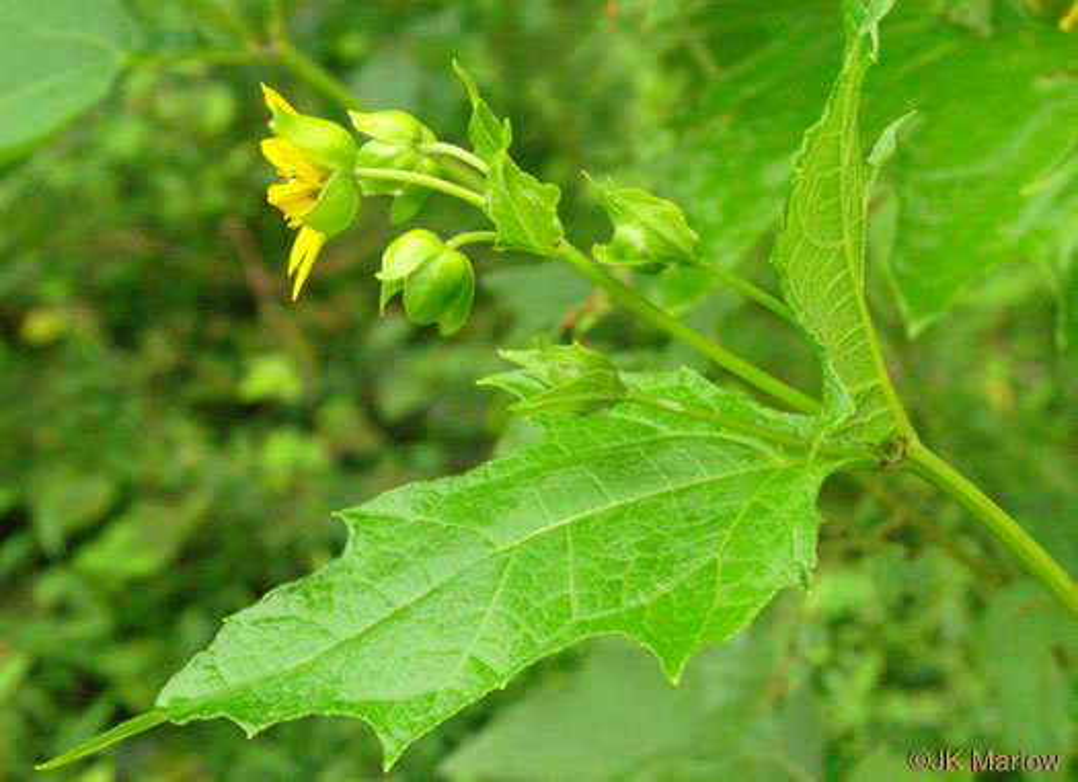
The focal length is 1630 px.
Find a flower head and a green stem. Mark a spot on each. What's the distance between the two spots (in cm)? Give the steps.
Flower head: at (309, 181), depth ~ 26.2 cm
Green stem: at (684, 331), depth ~ 25.4 cm
Gap across the image ~ 6.5 cm
Depth gap = 26.2 - 25.4 = 0.8 cm
Straight-line distance = sqrt(gap across the image**2 + depth gap**2) = sqrt(6.5**2 + 0.8**2) = 6.5 cm
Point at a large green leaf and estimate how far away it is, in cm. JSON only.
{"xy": [528, 569], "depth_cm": 25.8}
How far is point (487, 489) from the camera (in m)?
0.266
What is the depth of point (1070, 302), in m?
0.330
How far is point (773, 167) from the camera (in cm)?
34.7
